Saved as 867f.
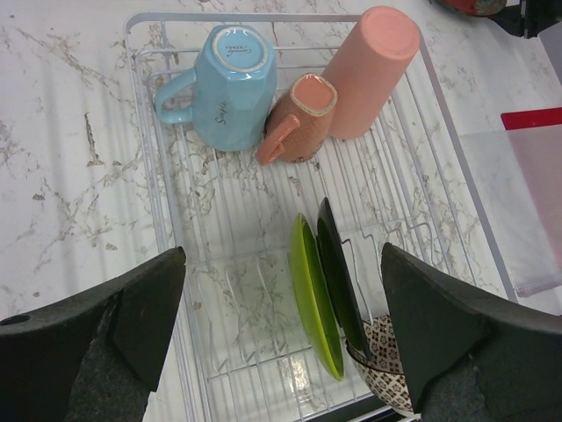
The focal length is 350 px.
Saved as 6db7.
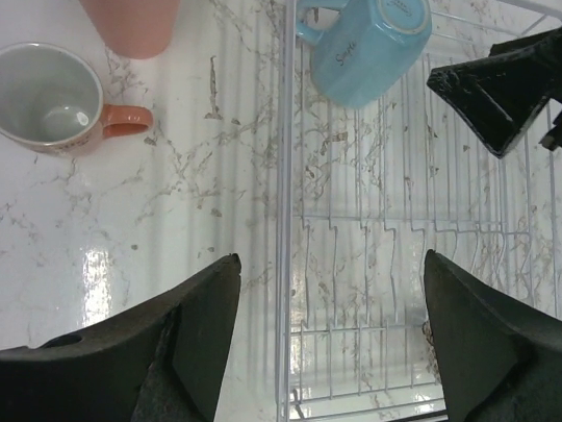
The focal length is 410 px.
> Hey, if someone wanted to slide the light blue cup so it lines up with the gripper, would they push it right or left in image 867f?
Right
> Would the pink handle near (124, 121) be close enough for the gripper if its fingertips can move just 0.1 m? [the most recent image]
No
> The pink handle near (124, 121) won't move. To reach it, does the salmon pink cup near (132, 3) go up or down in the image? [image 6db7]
Down
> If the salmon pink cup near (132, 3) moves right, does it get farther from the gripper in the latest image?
No
